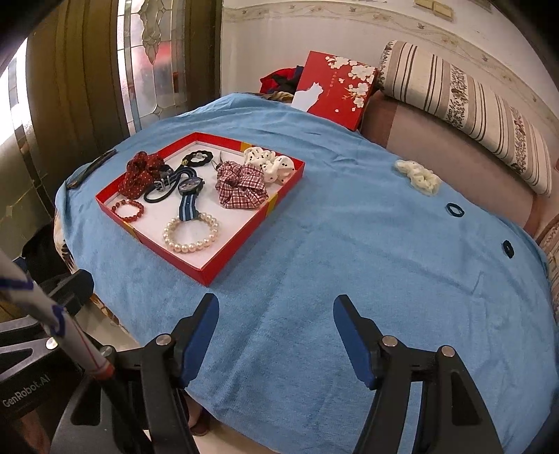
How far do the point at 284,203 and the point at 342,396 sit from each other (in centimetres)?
25.7

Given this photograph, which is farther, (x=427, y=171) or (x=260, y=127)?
(x=260, y=127)

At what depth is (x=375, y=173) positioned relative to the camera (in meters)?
0.409

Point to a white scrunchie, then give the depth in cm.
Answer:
(418, 176), 39.3 cm

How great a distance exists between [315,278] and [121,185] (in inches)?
12.80

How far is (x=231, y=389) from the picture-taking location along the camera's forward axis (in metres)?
0.150

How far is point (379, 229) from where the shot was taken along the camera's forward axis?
295mm

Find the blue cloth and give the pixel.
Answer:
[349, 279]

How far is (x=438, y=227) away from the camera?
316 mm

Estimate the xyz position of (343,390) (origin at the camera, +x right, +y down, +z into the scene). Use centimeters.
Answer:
(6.0, 13.3, 15.0)

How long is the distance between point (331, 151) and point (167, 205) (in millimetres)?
363

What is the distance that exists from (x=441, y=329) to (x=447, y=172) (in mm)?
541

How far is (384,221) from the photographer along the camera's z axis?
30.7 cm

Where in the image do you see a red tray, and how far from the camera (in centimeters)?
(157, 248), 21.2 centimeters

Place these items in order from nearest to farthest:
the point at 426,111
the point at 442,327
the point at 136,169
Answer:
the point at 442,327 < the point at 136,169 < the point at 426,111

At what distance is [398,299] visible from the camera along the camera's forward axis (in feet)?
0.716

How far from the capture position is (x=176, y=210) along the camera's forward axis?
0.273 m

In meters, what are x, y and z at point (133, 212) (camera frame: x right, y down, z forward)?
(-0.213, -0.043, 0.266)

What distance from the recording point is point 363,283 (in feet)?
0.757

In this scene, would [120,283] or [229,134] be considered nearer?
[120,283]
